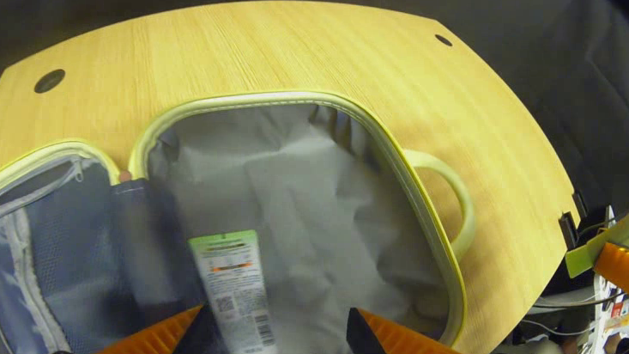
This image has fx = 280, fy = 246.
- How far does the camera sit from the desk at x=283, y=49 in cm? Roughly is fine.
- 39 cm
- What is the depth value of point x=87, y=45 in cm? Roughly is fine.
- 30 cm
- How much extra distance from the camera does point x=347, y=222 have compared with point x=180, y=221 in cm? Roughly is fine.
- 6 cm
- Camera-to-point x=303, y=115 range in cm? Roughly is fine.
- 27 cm
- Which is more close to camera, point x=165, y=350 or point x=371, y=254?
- point x=165, y=350
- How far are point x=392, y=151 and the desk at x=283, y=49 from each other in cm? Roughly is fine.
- 27 cm
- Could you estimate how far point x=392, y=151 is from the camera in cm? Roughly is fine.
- 25 cm
